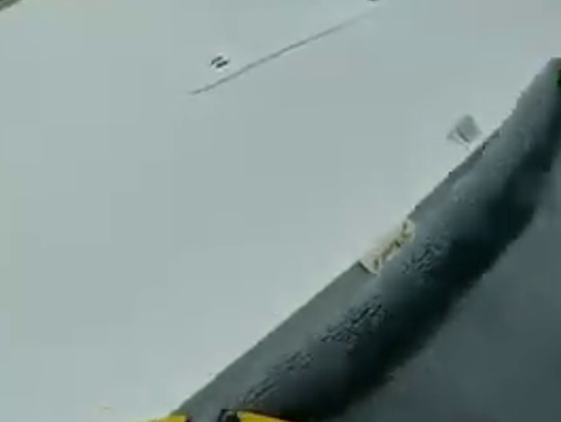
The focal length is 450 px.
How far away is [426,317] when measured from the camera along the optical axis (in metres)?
0.20

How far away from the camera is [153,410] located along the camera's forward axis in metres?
0.19

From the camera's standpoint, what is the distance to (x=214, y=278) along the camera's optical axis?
0.781ft

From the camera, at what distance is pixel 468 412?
166 mm

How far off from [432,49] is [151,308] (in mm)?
321

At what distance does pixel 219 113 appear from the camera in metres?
0.34

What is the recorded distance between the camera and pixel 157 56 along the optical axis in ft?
1.37

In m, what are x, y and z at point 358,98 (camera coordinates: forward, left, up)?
(0.332, -0.061, 0.085)

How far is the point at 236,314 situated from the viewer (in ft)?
0.73

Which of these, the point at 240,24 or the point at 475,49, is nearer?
the point at 475,49

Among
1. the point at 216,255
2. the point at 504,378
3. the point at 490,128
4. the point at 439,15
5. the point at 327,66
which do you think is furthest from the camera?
the point at 439,15

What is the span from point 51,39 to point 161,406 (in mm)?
510

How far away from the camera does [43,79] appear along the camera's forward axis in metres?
0.43

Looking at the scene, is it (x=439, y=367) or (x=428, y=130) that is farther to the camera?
(x=428, y=130)

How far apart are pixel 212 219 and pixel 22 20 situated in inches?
23.43

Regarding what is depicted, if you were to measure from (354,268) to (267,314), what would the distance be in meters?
0.05

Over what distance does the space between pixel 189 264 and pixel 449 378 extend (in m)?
0.15

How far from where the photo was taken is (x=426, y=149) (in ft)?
0.94

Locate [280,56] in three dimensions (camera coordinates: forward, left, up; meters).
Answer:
(0.387, -0.002, 0.138)

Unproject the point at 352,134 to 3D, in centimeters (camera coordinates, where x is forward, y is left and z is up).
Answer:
(30.5, -5.0, 5.2)

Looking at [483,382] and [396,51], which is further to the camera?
[396,51]

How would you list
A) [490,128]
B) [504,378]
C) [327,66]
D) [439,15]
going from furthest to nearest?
[439,15]
[327,66]
[490,128]
[504,378]

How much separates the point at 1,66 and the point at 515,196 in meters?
0.59
